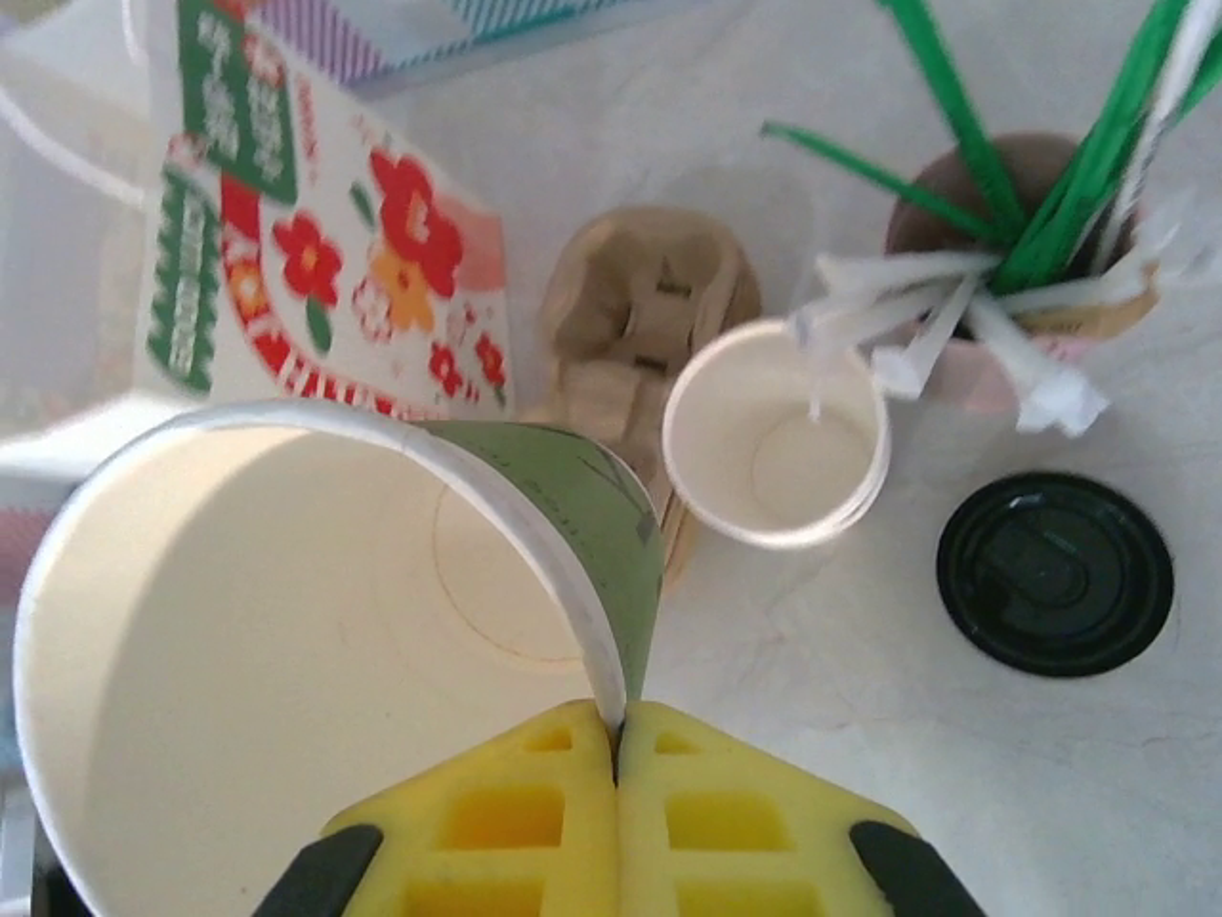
Q: Which side, left or right, should the arm veer to deliberately nudge the top black lid?
A) left
B) right
A: B
Q: If you push the top black lid toward the centre of the photo, on which side of it are you, right or left?
A) left
B) right
A: B
